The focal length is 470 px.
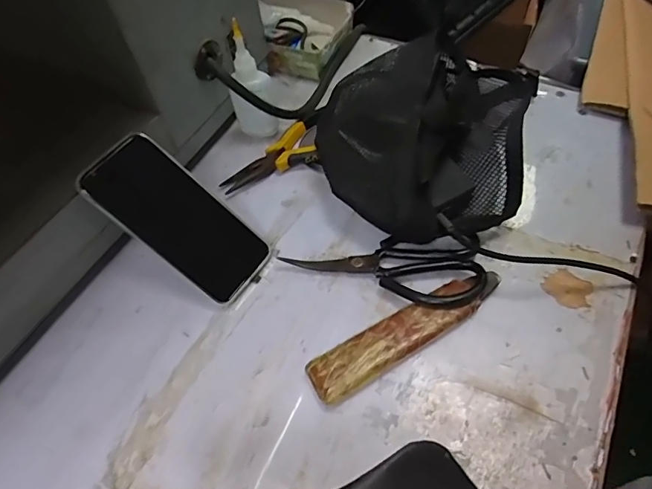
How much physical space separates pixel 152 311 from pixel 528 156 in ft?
1.393

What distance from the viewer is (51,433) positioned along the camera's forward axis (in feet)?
1.282

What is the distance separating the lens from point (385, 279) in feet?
1.383

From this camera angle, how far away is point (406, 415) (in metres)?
0.372

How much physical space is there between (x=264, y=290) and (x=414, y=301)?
141 mm

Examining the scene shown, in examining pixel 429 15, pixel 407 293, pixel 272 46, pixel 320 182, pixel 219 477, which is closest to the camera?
pixel 219 477

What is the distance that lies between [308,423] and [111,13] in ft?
1.173

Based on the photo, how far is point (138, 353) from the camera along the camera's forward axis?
424mm

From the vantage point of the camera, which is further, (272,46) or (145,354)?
(272,46)

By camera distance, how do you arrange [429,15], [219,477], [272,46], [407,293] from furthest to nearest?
[429,15] > [272,46] > [407,293] > [219,477]

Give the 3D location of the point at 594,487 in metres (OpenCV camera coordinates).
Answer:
(0.196, 0.178, 0.326)

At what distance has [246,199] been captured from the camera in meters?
0.502

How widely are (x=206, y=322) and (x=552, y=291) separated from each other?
0.318 meters

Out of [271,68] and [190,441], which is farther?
[271,68]

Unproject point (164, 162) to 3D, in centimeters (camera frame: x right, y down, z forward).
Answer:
(-14.5, -7.4, 43.4)

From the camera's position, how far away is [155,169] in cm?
43.1

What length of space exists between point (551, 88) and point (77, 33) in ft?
1.678

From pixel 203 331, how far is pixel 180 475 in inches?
4.59

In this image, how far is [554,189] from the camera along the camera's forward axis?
48.2 centimetres

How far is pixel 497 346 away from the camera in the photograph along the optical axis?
1.283 feet

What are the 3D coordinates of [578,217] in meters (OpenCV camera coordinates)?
(0.260, -0.028, 0.459)

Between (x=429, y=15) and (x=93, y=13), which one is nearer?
(x=93, y=13)

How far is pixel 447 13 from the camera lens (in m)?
0.855
